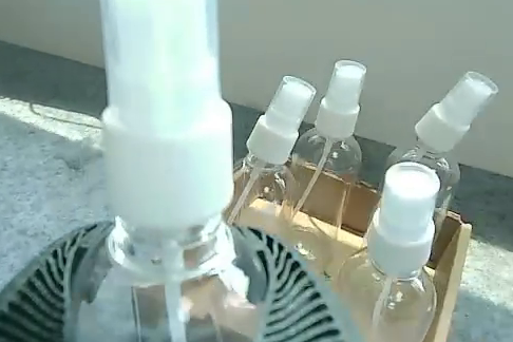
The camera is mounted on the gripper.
How wide is the white cap at [448, 119] from the gripper's point of view (mm)? Number only.
19
Estimate the real-world distance between the white cap at [448, 119] and the box at [450, 248]. I need it in mm. Number only.
100
how far away is the box at [450, 248] from the camera in this shot
I need it in mm. Number only.
304
